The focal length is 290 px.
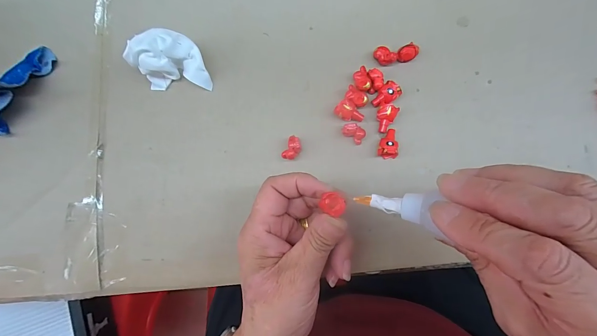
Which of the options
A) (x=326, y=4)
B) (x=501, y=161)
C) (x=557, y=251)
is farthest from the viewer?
(x=326, y=4)

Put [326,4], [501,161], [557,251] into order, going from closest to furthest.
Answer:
[557,251] → [501,161] → [326,4]

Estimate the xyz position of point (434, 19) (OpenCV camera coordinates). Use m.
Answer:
(0.130, -0.142, 0.281)

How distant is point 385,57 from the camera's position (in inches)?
10.40

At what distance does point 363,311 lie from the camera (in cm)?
29.6

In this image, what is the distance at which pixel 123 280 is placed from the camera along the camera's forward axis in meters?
0.259

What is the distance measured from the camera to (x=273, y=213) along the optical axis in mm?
200

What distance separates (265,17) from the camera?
11.25 inches

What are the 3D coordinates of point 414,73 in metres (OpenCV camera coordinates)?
(0.107, -0.087, 0.272)

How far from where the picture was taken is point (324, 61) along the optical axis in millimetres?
276

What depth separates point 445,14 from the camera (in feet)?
0.921

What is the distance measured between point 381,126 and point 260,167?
0.371ft

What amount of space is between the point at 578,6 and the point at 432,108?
0.564 ft

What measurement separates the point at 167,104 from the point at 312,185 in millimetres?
167

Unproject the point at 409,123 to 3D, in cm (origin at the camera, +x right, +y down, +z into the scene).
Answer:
(9.9, -4.0, 26.2)

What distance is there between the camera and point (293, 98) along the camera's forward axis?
27.1 cm

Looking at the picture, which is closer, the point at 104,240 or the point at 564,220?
the point at 564,220

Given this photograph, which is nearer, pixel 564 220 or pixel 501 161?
pixel 564 220

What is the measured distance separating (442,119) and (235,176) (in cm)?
19.1

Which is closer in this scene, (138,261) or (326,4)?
(138,261)

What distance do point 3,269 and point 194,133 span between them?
0.200 m

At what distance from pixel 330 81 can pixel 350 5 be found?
0.084 metres

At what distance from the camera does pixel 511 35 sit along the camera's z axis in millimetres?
271
